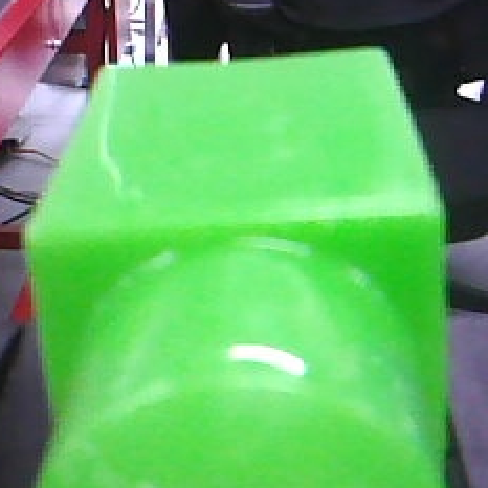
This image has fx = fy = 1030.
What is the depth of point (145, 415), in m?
0.076
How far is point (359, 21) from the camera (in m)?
1.813
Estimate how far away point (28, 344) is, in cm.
10.9
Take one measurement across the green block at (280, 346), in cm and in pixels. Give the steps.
Real size ≈ 3.5 cm
Endpoints: (41, 348), (447, 346)
Apparent size = √((447 - 41)² + (348 - 346)²) = 406 px
